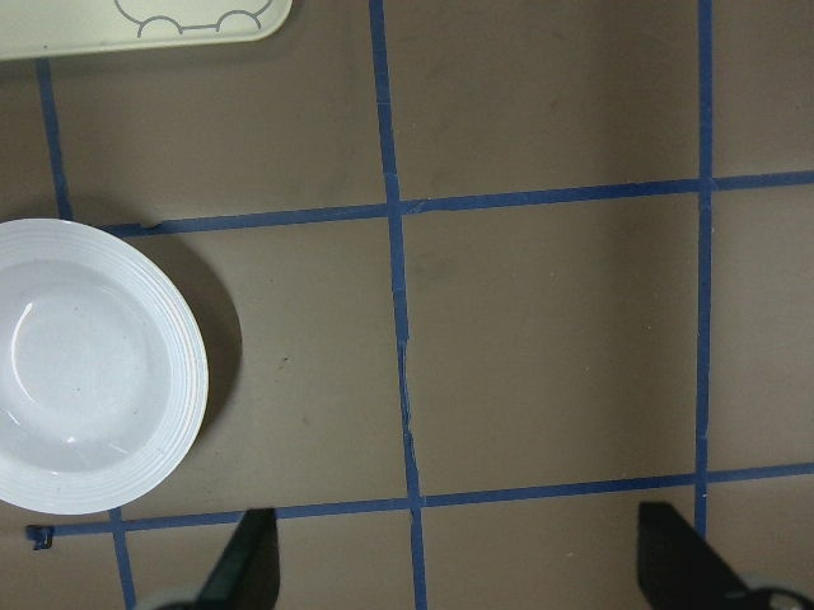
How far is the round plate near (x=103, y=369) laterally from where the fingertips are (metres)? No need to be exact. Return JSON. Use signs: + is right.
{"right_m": -0.25}
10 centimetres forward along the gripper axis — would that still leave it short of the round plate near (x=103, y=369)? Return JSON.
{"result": true}
